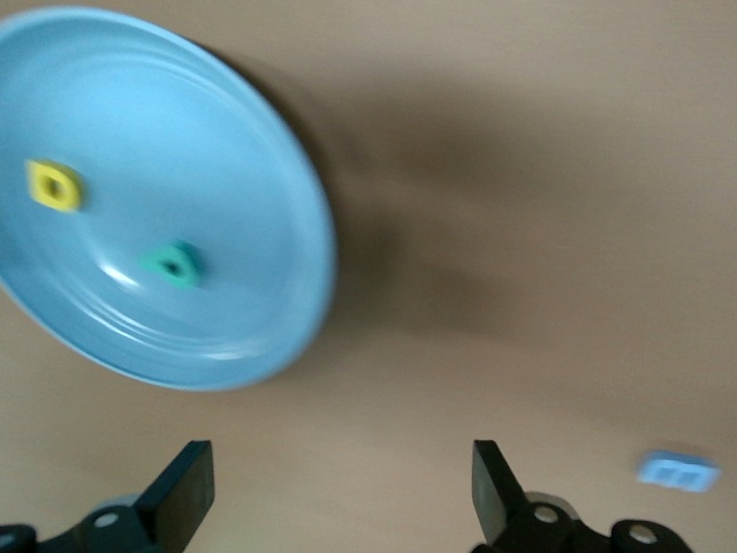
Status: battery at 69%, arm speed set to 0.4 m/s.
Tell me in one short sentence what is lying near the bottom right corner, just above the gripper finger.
It is a small light blue piece that has rectangular markings on it.

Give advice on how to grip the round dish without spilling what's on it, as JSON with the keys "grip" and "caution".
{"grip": "pinch the rim firmly", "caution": "keep it level so the small pieces don't slide off"}

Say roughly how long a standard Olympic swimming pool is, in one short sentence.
An Olympic swimming pool is 50 metres long.

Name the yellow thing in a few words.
a small yellow piece with a hole

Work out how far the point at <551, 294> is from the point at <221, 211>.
17.8cm

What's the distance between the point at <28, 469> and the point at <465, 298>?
39.9cm

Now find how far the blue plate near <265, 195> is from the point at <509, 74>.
12.5cm

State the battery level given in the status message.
69%

